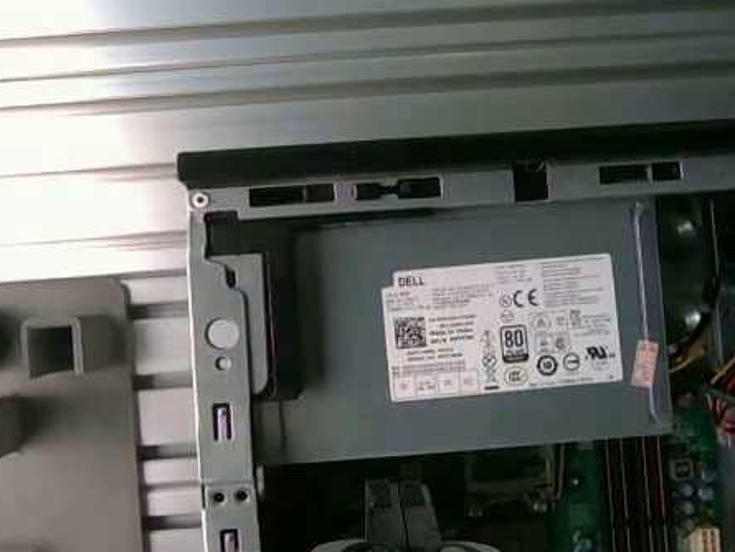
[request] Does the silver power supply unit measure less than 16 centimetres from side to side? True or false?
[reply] true
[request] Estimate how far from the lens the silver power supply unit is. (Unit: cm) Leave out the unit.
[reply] 21.5
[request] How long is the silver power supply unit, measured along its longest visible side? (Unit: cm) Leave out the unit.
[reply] 15.2
